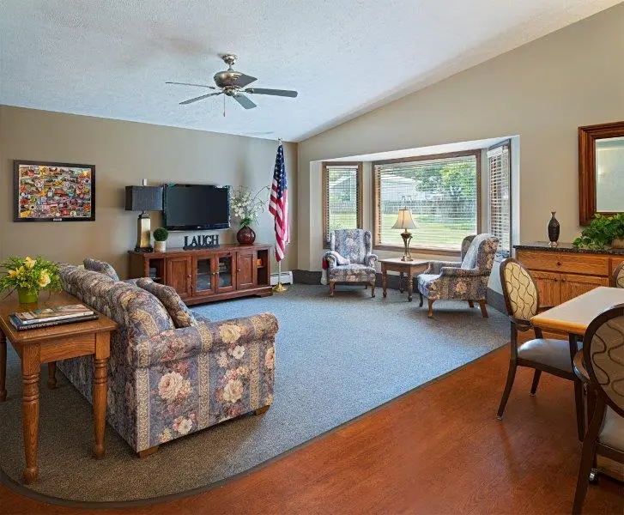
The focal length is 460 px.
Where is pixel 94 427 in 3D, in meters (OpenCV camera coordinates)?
(-1.13, 0.88, 2.42)

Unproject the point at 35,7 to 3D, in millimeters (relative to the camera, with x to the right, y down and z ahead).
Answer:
(-2055, -1860, 3445)

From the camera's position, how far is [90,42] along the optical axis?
4.04 m

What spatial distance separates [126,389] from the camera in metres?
2.43

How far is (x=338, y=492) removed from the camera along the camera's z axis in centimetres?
213

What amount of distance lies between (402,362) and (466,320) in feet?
6.05

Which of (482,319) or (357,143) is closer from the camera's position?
(482,319)

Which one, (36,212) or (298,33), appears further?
(36,212)

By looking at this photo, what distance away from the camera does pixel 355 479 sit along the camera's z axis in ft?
7.32

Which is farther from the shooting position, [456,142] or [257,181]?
[257,181]

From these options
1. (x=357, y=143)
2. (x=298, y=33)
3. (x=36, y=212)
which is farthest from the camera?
(x=357, y=143)

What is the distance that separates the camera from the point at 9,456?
2443 millimetres

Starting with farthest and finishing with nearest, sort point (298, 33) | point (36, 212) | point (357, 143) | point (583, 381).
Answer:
point (357, 143)
point (36, 212)
point (298, 33)
point (583, 381)

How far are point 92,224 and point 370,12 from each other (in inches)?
161

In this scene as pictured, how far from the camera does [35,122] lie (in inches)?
210

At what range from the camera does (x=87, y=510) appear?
2010 millimetres

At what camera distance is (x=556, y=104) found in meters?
5.12

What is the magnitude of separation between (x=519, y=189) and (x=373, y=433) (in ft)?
13.0

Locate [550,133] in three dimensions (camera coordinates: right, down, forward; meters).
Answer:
(2.67, -1.39, 5.19)

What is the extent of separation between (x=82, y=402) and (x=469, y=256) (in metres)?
4.62

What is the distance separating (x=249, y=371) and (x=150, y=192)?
3887 millimetres

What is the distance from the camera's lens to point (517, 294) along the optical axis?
3.00m

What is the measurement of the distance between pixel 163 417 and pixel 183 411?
114 millimetres
